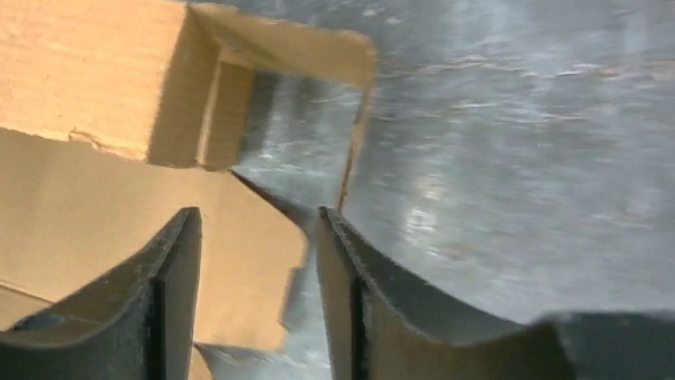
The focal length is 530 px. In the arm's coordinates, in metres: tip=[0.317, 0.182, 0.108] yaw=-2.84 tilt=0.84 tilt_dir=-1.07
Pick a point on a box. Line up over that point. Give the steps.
Box: pixel (57, 114)
Where the gripper would land: (301, 182)
Gap right in the picture: about -0.061 m
Gap up in the picture: about 0.029 m
Picture right, in the arm's axes = (cos(yaw), sin(yaw)) = (cos(-2.84), sin(-2.84)) = (-0.955, -0.297)
Picture up, in the arm's axes = (-sin(yaw), cos(yaw)) = (0.297, -0.955)
Move = gap right * picture right + gap up * picture up = -0.061 * (-0.955, -0.297) + 0.029 * (0.297, -0.955) = (0.067, -0.010) m
Target = tip + move = (0.317, 0.182) + (0.067, -0.010) = (0.384, 0.172) m
Distance to move = sqrt(0.067^2 + (-0.010)^2) = 0.068 m
Lined up already (within 0.02 m)? 0.068 >= 0.02, so no
